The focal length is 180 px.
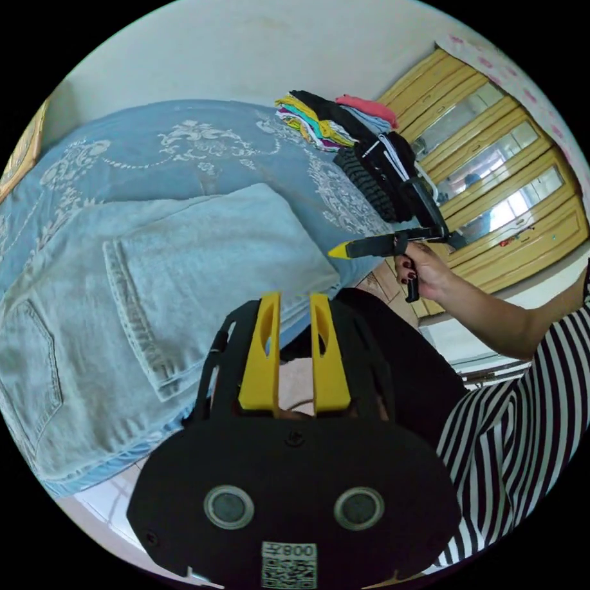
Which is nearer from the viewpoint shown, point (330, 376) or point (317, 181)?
point (330, 376)

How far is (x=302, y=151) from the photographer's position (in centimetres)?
61.9

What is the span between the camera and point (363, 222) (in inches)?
23.47

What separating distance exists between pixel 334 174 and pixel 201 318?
2.473ft

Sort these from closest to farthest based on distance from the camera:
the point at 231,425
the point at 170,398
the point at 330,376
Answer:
the point at 231,425, the point at 330,376, the point at 170,398

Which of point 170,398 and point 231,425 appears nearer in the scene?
point 231,425

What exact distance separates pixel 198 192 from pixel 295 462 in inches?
17.72

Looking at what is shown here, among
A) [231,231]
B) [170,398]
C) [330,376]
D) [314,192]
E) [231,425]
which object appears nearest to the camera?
[231,425]

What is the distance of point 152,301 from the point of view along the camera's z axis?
20.3 centimetres

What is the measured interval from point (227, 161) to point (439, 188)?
169.6 cm

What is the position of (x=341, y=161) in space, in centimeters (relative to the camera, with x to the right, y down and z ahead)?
(21.8, -62.9, 69.7)

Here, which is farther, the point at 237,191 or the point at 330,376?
the point at 237,191

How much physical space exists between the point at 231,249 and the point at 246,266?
0.04 meters

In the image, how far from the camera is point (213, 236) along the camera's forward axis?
27.8 cm

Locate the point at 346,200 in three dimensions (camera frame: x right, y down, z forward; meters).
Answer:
(0.189, -0.350, 0.602)

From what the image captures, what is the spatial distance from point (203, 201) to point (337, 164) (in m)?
0.71

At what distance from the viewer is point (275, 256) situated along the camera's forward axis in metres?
0.32

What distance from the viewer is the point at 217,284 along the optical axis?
0.26m

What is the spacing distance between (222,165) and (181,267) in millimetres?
346

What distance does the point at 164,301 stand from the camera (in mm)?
211

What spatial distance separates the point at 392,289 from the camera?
165.0 cm

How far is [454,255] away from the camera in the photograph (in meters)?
1.25

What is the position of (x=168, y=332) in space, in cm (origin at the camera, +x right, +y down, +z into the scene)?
(-16.7, 4.8, 20.2)
